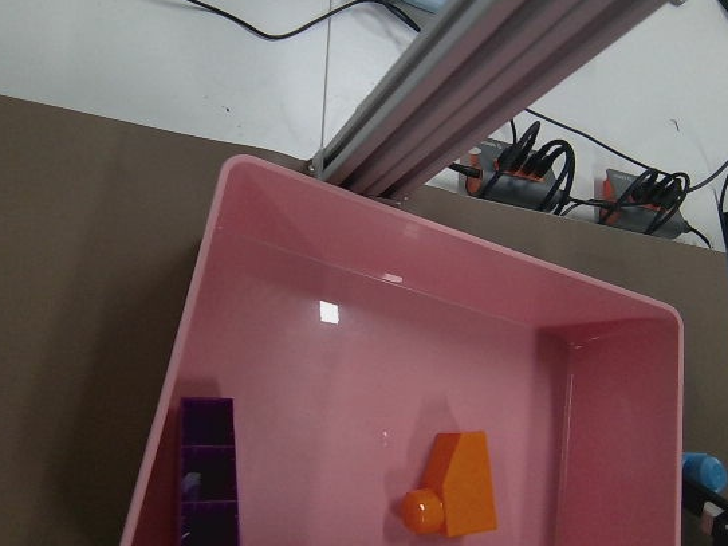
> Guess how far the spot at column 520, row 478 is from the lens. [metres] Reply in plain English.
From where the picture was taken, the spot at column 520, row 478 is about 0.47 metres away.
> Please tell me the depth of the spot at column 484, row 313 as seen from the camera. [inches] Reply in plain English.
Seen from the camera, the spot at column 484, row 313 lies at a depth of 19 inches.
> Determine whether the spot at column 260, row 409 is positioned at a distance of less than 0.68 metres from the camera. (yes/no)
yes
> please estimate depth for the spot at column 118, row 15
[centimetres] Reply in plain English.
Relative to the camera, the spot at column 118, row 15 sits at a depth of 54 centimetres.
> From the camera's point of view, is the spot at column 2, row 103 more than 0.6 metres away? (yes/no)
no
